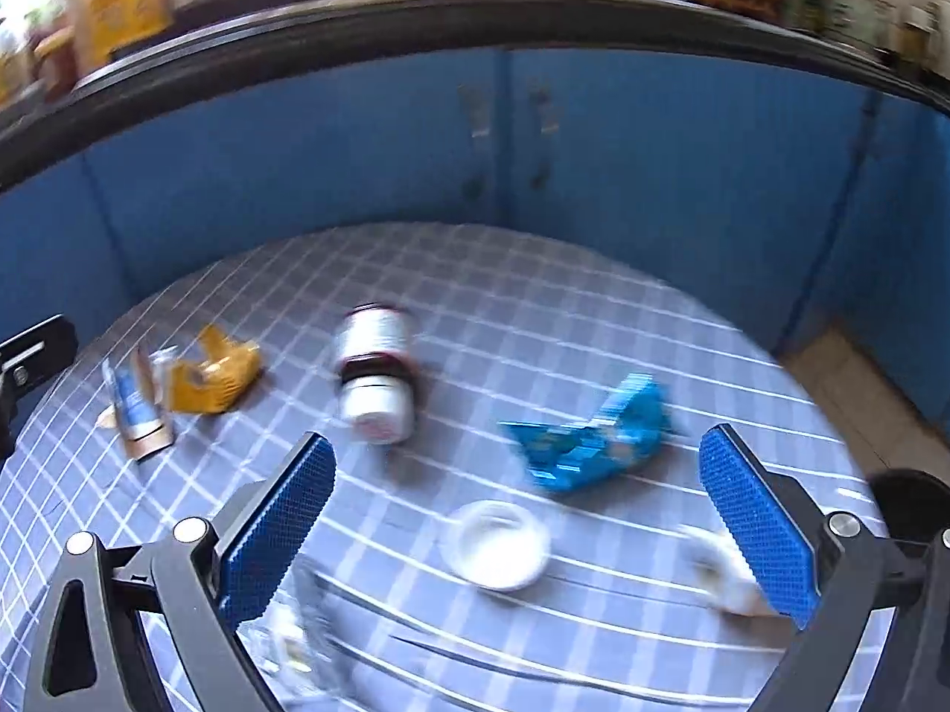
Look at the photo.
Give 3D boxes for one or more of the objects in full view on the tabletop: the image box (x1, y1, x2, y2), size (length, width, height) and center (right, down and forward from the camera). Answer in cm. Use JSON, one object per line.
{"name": "white plastic lid", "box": [341, 376, 414, 444], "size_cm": [3.4, 2.1, 3.6], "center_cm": [-4.7, 3.2, 22.3]}
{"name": "blue plastic wrapper", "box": [501, 373, 672, 493], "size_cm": [7.3, 3.5, 3.2], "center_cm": [5.6, 4.3, 21.0]}

